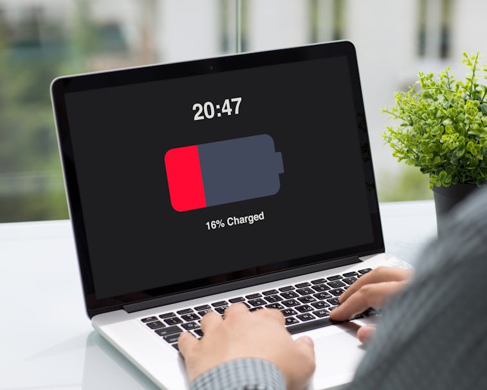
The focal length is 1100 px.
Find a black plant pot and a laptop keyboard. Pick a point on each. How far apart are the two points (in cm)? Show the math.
Black plant pot: pixel (449, 200), depth ≈ 121.7 cm
Laptop keyboard: pixel (283, 299), depth ≈ 110.9 cm
Offset in the image plane ≈ 21.1 cm
Depth offset = 121.7 − 110.9 = 10.8 cm
Distance = √(offset in the image plane² + depth offset²) = √(21.1² + 10.8²) = 23.7 cm
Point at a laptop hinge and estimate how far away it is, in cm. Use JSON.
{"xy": [238, 284], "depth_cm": 114.7}
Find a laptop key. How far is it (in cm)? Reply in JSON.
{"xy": [310, 325], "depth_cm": 105.6}
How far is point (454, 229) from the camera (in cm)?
65.1
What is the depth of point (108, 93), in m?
1.11
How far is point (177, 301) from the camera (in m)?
1.11
